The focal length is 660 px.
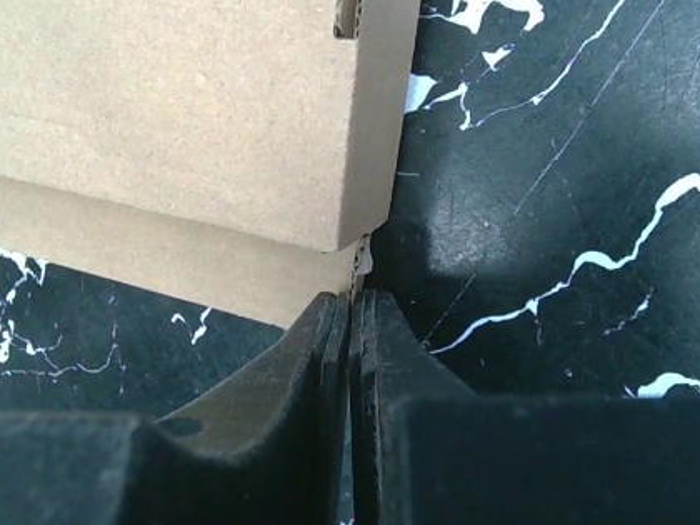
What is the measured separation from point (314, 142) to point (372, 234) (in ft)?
0.131

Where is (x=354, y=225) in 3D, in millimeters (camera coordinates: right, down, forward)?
(1, -7, 133)

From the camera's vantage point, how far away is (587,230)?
135 millimetres

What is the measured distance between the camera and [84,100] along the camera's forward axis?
140mm

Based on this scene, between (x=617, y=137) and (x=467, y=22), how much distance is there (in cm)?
4.1

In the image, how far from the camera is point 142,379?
19.5 cm

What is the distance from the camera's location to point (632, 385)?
5.31 inches

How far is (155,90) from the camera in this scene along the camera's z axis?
0.132 metres

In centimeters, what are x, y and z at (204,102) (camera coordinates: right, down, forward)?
(-2.8, -3.1, 12.8)

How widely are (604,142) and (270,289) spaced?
84 millimetres

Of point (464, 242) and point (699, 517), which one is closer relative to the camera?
point (699, 517)

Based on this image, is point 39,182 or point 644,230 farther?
point 39,182

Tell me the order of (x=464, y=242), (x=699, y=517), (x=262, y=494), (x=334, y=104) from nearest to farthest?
(x=699, y=517)
(x=262, y=494)
(x=334, y=104)
(x=464, y=242)

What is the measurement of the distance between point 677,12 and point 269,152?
3.32 inches

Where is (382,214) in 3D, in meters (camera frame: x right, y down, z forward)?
(0.008, -0.011, 0.148)

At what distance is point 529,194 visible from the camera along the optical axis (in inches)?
5.49

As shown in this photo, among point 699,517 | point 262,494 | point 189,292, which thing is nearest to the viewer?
point 699,517

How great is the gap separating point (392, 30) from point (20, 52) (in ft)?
0.267

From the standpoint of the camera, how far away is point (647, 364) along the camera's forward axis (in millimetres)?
133

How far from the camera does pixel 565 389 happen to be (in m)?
0.141

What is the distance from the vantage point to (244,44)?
4.81 inches

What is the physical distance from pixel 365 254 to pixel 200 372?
0.206 feet

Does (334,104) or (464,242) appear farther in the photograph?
(464,242)
